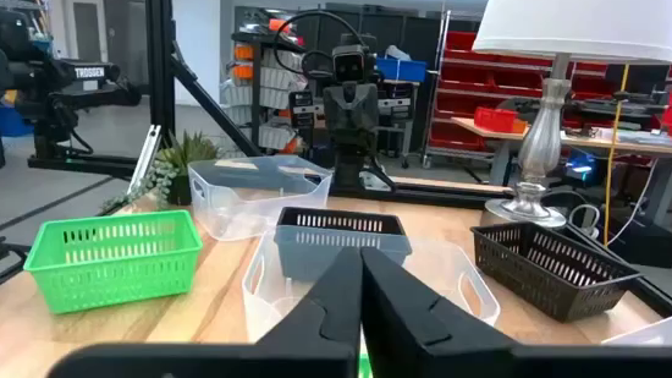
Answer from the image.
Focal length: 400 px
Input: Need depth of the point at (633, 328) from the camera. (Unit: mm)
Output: 422
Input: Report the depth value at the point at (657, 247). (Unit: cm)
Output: 264.7
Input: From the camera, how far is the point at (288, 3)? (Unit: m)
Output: 4.230
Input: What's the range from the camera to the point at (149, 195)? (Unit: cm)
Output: 65.0
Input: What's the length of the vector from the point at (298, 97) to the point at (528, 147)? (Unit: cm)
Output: 36.5
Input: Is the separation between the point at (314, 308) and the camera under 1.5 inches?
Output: no
